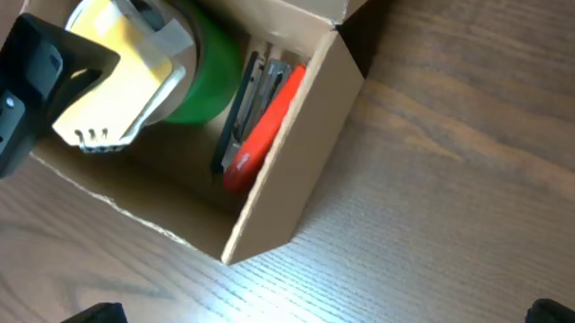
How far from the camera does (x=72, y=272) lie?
1.212 ft

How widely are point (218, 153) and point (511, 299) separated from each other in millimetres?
225

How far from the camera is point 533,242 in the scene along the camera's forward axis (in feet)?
0.838

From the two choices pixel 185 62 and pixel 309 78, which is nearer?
pixel 309 78

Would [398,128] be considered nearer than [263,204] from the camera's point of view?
No

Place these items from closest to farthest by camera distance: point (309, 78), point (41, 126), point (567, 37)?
1. point (41, 126)
2. point (309, 78)
3. point (567, 37)

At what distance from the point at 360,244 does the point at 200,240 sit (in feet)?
0.379

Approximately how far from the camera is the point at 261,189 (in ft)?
0.686

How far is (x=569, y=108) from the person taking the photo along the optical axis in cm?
25.4

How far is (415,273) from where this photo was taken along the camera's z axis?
278 mm

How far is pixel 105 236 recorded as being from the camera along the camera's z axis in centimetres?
36.1

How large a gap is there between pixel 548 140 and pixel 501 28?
81 mm

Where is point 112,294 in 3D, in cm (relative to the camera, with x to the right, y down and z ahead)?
(-14.6, 11.1, 35.5)

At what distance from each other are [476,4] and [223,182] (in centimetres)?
21.3

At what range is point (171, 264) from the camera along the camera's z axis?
339 mm

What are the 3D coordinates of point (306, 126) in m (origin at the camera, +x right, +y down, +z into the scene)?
(0.011, -0.019, 0.228)

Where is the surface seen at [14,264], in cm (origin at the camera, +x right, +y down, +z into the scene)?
(-24.5, 9.4, 39.0)

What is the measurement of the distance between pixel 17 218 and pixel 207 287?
0.197m

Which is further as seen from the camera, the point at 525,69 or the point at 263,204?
the point at 525,69

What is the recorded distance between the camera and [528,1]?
26.7cm

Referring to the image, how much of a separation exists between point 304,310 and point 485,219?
0.470ft

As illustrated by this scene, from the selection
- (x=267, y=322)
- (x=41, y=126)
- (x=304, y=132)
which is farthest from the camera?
(x=267, y=322)

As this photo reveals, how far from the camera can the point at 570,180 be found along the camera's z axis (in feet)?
0.824
